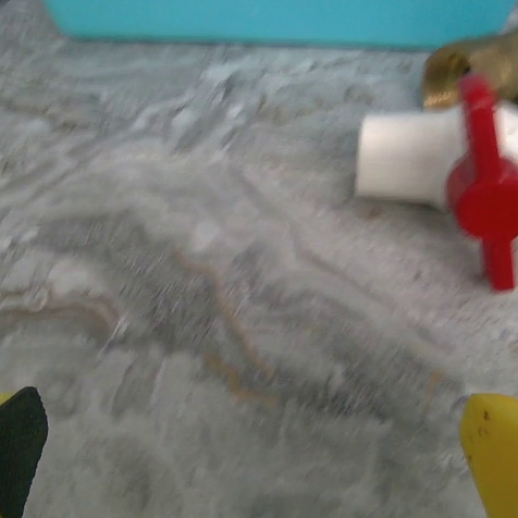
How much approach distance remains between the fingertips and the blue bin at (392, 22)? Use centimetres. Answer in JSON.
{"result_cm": 17.2}
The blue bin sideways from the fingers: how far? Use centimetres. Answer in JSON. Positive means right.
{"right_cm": 7.2}
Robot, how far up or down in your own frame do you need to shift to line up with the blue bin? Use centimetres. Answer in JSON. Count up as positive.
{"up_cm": 8.7}
